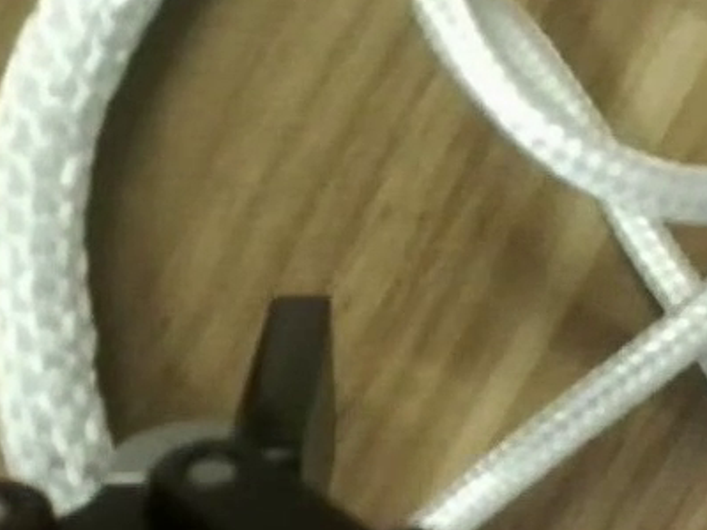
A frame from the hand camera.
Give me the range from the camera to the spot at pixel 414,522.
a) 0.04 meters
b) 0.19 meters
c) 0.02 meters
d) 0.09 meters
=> b
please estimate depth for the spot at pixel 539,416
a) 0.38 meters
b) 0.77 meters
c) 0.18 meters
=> c
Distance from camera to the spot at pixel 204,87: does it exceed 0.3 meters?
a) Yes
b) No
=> b
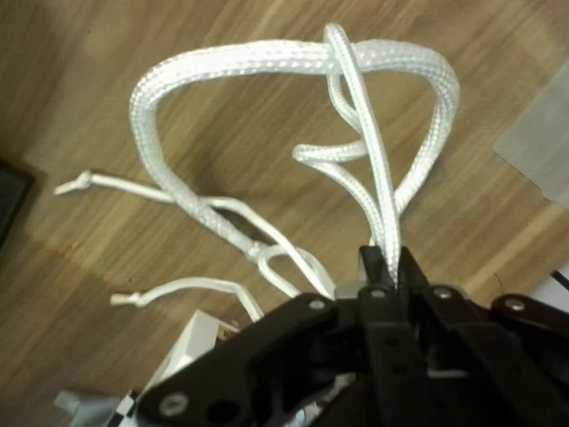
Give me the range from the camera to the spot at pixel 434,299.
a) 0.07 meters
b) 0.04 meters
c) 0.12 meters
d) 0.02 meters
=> c
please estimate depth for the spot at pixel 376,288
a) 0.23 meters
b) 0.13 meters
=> b
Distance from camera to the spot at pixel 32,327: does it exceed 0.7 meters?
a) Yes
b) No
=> b
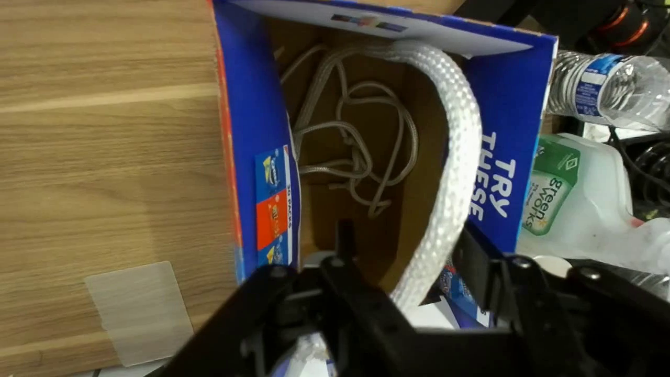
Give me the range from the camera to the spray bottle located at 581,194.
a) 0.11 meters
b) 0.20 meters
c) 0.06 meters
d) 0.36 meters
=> d
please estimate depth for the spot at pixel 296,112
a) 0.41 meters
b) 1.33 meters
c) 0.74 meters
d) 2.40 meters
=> a
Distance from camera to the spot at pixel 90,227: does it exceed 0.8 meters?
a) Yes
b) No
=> b
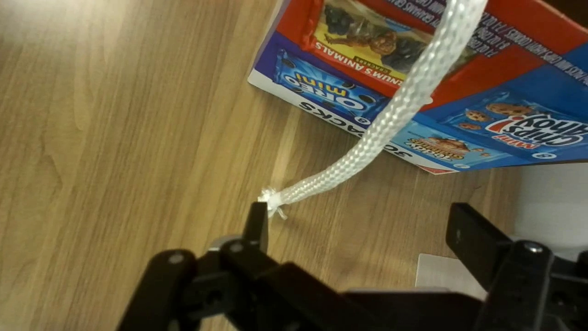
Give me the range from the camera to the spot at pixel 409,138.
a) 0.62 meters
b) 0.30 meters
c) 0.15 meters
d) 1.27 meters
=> b
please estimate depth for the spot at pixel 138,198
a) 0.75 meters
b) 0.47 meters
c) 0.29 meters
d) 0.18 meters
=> c
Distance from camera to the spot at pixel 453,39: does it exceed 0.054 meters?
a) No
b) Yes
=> b
